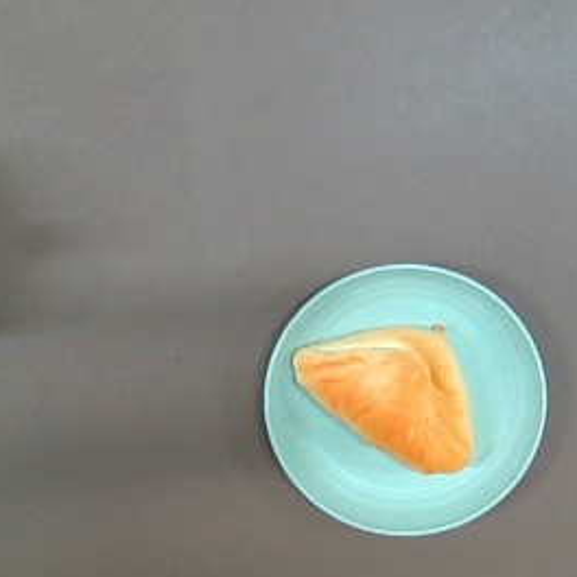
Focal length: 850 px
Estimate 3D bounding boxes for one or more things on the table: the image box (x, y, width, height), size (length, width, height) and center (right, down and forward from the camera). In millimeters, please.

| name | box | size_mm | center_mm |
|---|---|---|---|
| light green plate | [264, 264, 282, 271] | [194, 194, 22] | [84, 81, 598] |

